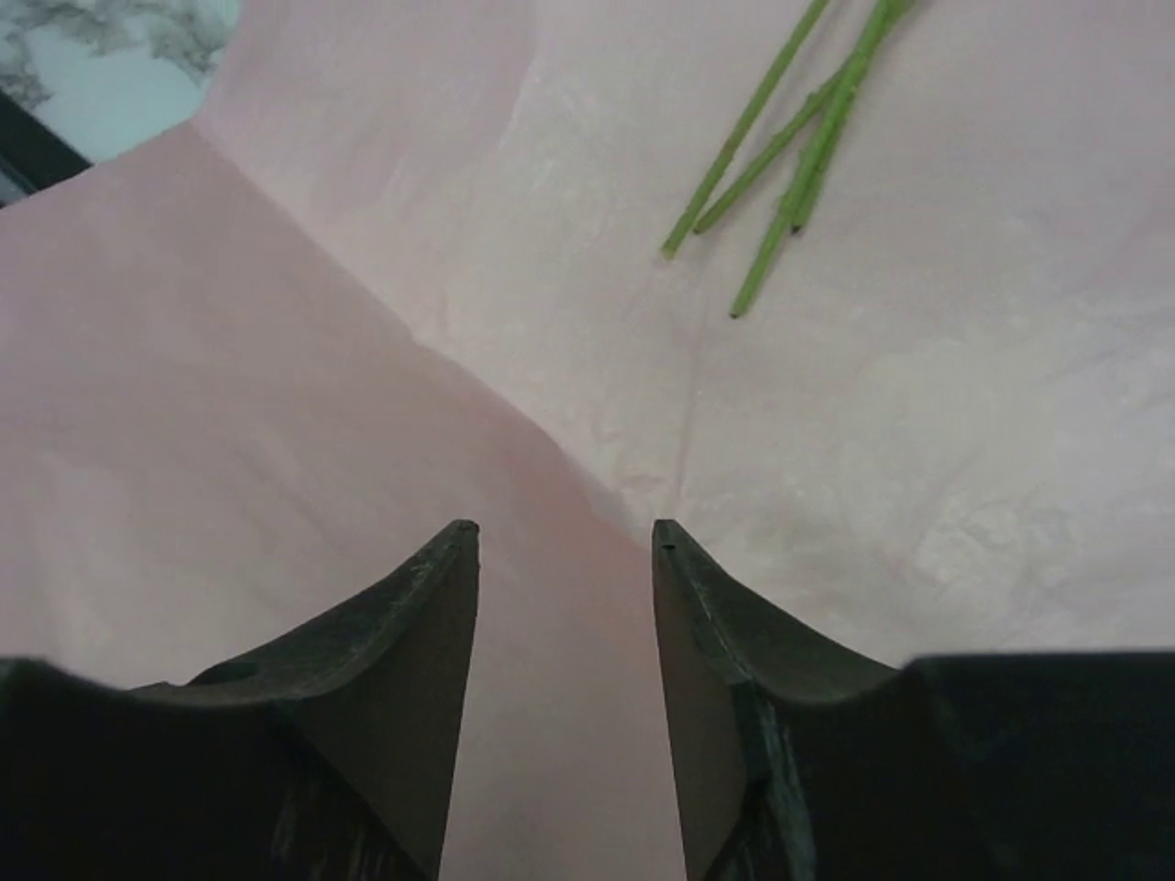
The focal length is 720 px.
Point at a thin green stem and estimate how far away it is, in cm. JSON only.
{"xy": [817, 100], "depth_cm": 26.3}
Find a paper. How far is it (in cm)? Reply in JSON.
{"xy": [369, 307], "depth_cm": 33.0}
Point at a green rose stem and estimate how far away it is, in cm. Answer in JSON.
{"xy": [748, 289], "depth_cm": 26.7}
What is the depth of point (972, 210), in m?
0.24
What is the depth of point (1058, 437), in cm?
22.7
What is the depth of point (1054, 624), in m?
0.22
